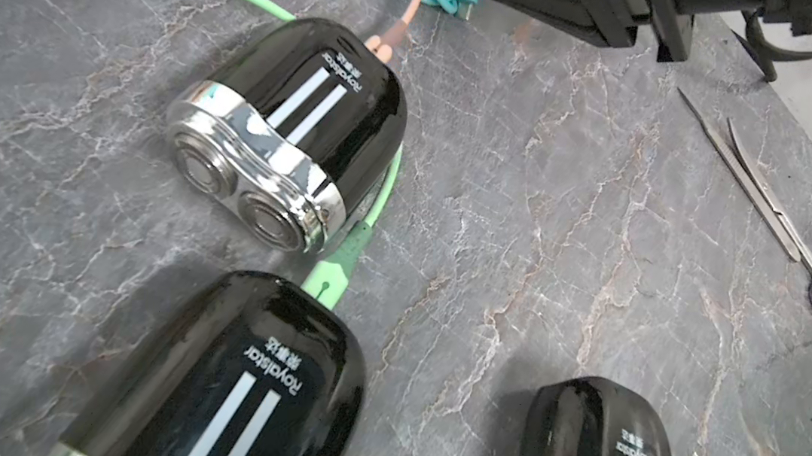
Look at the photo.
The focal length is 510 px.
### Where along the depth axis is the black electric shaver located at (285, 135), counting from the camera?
13.2 centimeters.

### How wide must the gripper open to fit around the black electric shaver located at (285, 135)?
Probably around 6.3 centimeters.

